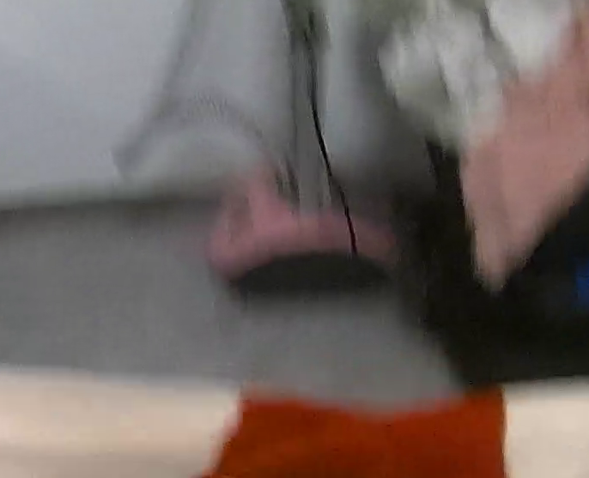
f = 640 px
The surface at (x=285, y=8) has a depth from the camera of 0.95 meters.
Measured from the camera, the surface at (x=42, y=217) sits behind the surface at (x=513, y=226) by 0.61 meters.
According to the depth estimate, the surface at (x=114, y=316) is 1.07 meters from the camera.
